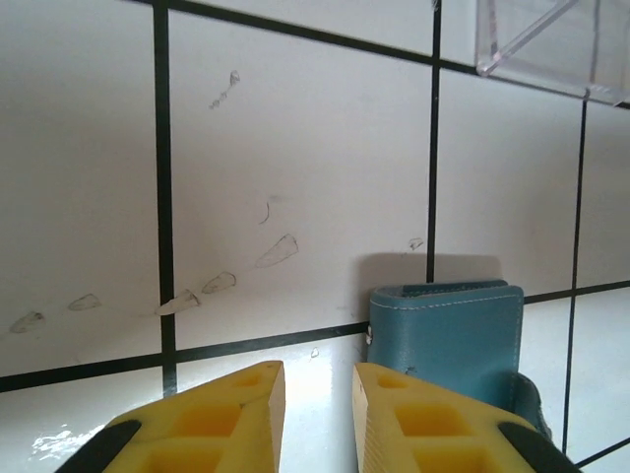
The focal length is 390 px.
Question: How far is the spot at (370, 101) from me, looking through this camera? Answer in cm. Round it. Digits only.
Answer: 14

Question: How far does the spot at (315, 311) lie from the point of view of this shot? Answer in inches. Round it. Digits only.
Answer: 5

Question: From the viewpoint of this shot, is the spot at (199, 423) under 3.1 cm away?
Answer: no

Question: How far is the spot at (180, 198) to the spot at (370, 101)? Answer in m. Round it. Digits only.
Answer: 0.07

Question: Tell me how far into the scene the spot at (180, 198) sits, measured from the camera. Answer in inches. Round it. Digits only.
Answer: 4

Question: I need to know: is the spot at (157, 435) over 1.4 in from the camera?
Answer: yes

